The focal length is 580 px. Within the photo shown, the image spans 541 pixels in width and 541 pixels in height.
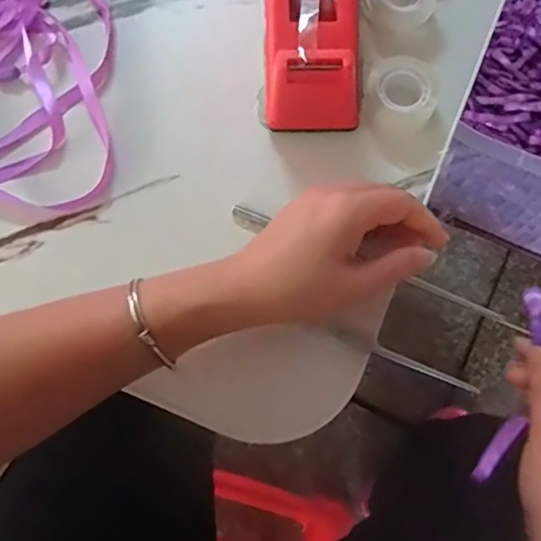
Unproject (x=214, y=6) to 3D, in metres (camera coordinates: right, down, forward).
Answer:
(-0.040, -0.193, 0.420)

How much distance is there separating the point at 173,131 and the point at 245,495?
0.570 m

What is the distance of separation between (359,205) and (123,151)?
0.574ft

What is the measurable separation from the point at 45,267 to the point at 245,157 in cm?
14.7

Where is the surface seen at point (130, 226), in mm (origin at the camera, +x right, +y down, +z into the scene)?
(-91, -29, 382)

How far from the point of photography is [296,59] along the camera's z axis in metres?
0.323

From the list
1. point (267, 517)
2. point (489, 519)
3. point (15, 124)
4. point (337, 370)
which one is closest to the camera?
point (337, 370)

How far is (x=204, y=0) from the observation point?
42.1 centimetres

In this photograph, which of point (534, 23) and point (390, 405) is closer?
point (534, 23)

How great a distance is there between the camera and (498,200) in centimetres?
74.8

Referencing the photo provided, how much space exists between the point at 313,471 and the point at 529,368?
2.445ft

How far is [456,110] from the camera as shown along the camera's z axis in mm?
386

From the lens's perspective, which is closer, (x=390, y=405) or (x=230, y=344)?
(x=230, y=344)

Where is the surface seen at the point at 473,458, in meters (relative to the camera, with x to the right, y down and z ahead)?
(0.168, 0.155, 0.469)

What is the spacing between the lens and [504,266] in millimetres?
1118

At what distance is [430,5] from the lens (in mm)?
392

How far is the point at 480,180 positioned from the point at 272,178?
46.8cm

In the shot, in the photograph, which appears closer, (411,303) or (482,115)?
(482,115)

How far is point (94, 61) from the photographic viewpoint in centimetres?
39.9

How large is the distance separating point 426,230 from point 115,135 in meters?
0.214

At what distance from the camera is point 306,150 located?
1.272 ft

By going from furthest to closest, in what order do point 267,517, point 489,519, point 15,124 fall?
point 267,517 → point 489,519 → point 15,124

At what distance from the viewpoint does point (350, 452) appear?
3.331 feet
